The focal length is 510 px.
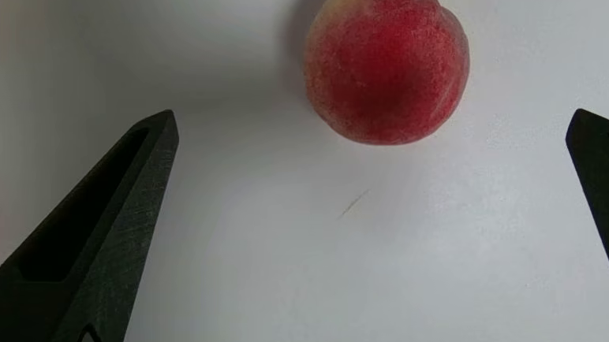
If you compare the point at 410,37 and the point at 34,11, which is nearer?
the point at 410,37

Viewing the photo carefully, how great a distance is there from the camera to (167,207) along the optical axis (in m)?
0.274

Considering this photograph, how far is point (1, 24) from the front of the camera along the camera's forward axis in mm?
261

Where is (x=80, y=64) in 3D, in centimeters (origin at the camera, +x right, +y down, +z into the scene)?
(-11.4, -5.5, 26.4)

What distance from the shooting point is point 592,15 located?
10.17 inches

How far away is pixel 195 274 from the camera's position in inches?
10.97

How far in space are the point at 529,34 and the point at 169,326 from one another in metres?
0.247

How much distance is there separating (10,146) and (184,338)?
0.136 meters

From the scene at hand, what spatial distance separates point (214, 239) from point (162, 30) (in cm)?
11.2

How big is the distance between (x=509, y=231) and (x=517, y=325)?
0.175ft

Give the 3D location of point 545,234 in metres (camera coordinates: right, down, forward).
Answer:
(0.131, 0.034, 0.273)

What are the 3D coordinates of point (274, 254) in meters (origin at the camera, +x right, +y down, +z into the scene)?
(-0.016, 0.044, 0.276)

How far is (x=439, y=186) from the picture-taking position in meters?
0.270

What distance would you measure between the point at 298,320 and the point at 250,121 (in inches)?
4.35

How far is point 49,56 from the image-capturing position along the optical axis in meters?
0.263

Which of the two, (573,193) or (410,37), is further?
(573,193)

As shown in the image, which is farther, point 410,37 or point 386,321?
point 386,321

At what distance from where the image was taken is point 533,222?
27.2 cm

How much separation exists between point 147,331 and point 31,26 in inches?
6.70

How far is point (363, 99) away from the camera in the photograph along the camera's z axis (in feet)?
0.650

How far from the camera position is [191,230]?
0.275m
